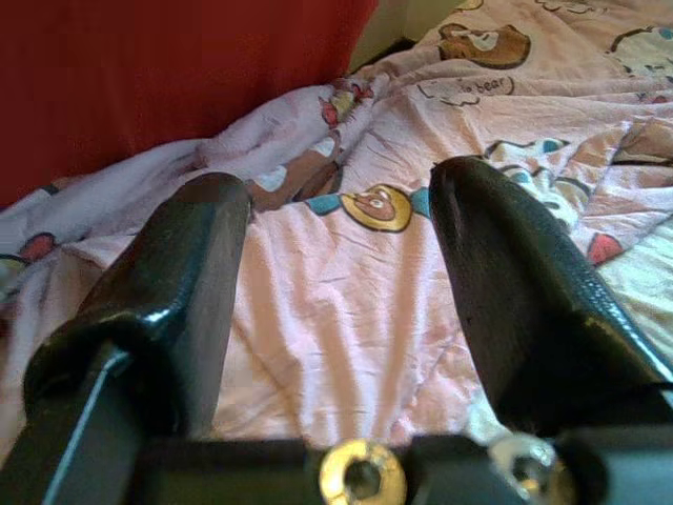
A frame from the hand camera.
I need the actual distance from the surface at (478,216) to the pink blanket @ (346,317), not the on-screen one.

29.9 centimeters

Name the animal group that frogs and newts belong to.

Amphibians

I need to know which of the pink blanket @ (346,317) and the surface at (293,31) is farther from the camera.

the surface at (293,31)

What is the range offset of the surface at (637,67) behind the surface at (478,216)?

69.3 centimeters

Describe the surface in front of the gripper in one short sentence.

It is a rumpled pink fabric printed with cartoon characters.

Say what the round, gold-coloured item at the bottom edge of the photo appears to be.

A screw or bolt head

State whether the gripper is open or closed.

Open

